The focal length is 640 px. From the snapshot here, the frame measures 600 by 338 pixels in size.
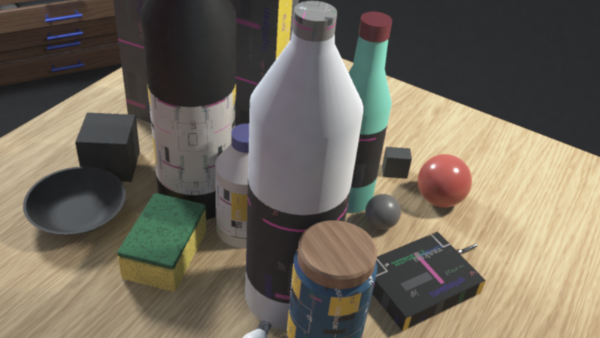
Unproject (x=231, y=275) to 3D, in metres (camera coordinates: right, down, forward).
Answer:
(-0.071, 0.109, 0.664)

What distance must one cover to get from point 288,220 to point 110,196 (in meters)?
0.29

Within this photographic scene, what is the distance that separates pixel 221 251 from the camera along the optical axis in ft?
2.25

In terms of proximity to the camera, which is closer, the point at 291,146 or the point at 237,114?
the point at 291,146

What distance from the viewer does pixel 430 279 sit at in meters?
0.65

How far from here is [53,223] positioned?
0.69 metres

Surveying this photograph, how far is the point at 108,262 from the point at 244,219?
0.485 ft

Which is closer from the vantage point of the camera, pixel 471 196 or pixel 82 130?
pixel 82 130

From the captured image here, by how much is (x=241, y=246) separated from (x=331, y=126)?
0.866 feet

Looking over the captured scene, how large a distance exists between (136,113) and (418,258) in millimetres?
416

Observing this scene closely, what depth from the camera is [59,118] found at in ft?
2.76

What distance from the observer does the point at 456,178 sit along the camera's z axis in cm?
72.3

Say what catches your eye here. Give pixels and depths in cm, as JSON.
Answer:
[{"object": "jar", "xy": [330, 292], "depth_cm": 48.9}, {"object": "sponge", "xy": [162, 242], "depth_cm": 63.7}, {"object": "bowl", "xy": [74, 201], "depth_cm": 72.2}]

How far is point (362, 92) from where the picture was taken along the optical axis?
2.126 ft

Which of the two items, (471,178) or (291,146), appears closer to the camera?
(291,146)

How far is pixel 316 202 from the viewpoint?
0.51 metres

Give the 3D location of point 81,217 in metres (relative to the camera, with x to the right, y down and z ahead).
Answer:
(-0.239, 0.054, 0.704)

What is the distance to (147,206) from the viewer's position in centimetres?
67.3
